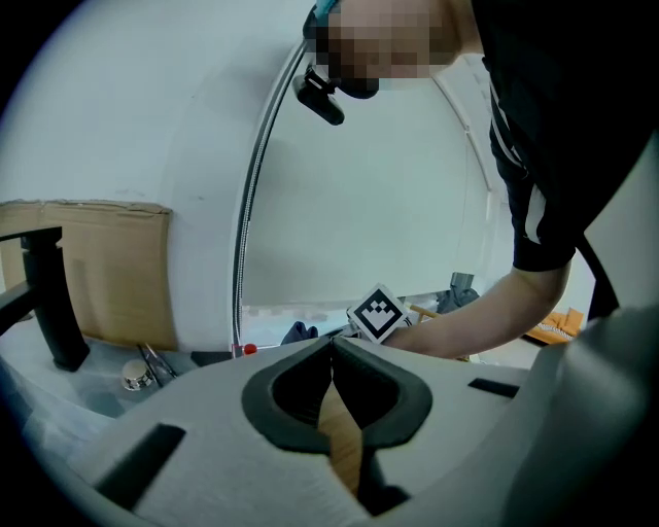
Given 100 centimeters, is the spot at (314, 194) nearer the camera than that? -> Yes.
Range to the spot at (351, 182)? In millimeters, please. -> About 535 millimeters.
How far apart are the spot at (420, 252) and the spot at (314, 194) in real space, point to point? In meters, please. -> About 0.745 meters.
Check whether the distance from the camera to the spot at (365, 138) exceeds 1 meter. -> No.
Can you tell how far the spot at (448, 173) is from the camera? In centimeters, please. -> About 93.4 centimeters.
